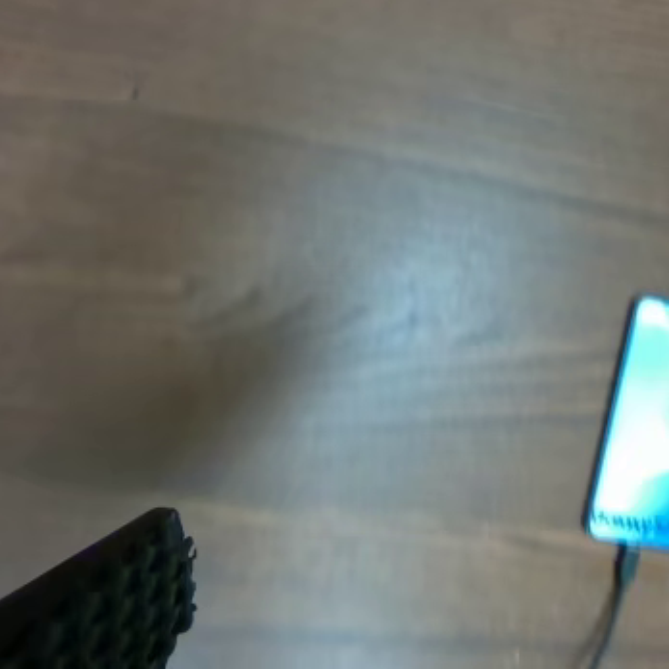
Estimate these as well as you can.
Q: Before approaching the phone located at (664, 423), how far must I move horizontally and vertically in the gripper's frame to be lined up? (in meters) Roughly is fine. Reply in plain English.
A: The sideways and vertical offset from the gripper's axis to the phone located at (664, 423) is 0.15 meters right and 0.16 meters down.
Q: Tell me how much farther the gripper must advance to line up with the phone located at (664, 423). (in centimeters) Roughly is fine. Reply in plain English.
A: Along the tool axis, the phone located at (664, 423) sits beyond the tool tip by 26 centimeters.
